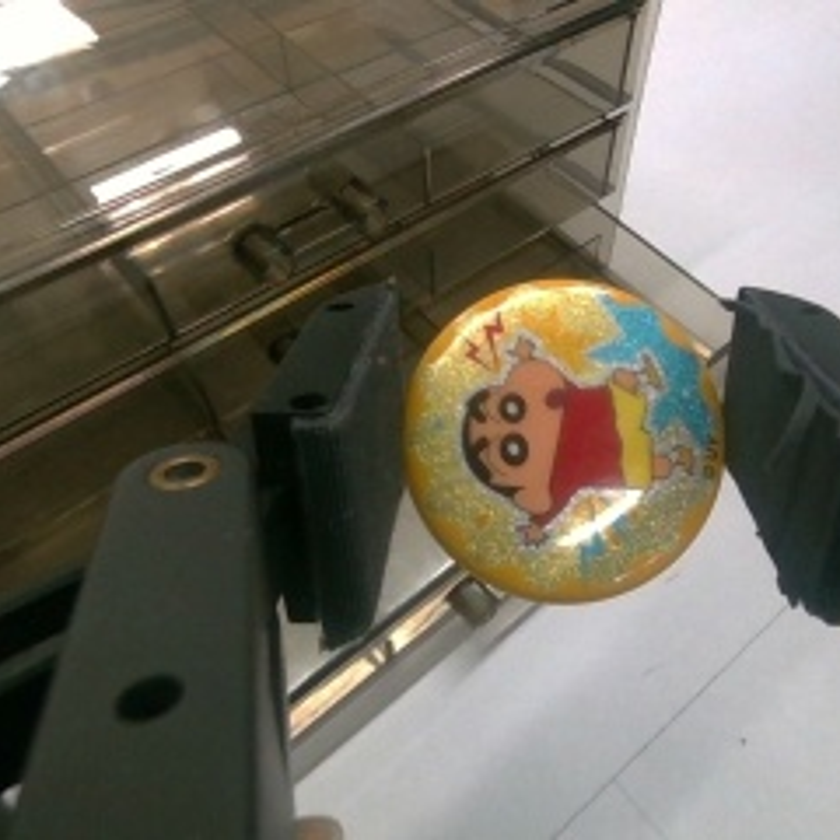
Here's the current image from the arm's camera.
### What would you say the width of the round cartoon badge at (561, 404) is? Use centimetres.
4 cm

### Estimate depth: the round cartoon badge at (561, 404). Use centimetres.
11 cm

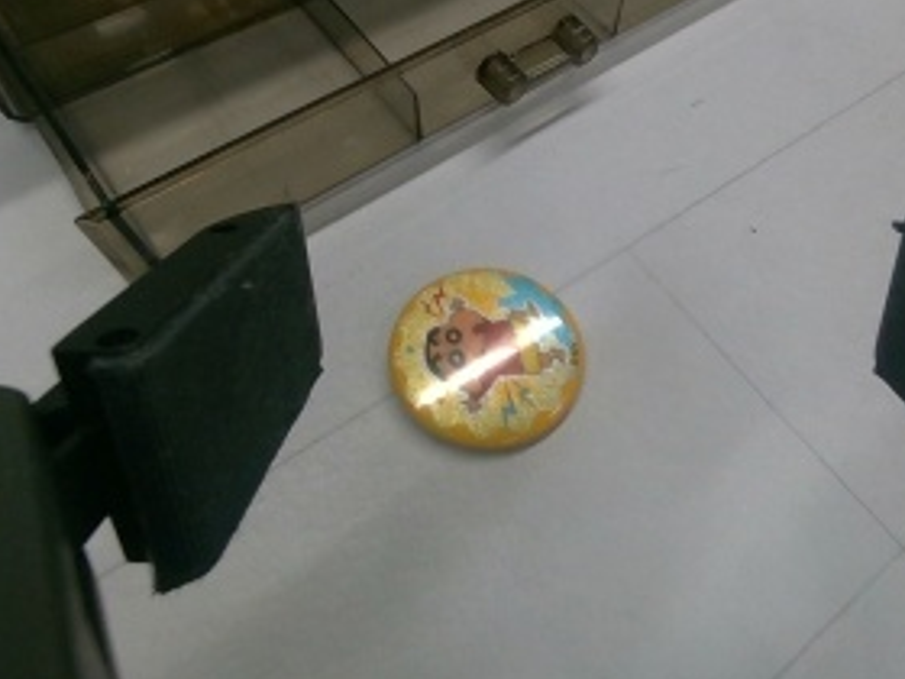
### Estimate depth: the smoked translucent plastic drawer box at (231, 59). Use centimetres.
20 cm

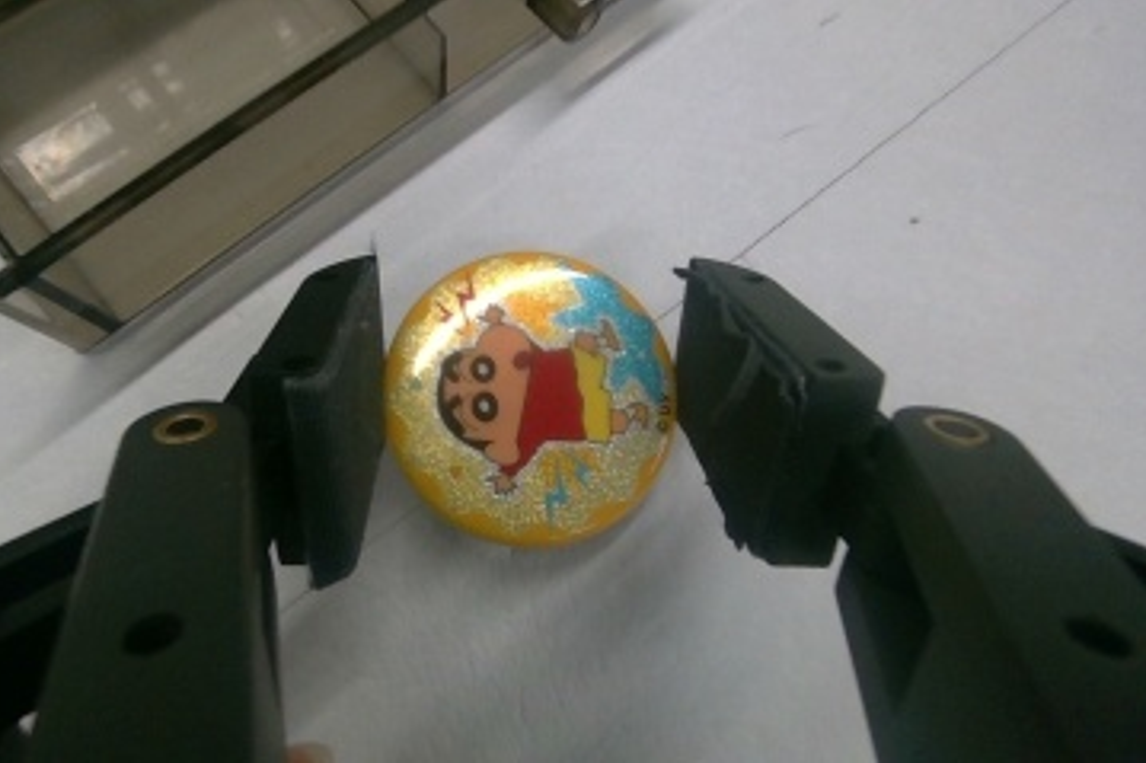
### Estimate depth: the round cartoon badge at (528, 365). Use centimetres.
9 cm

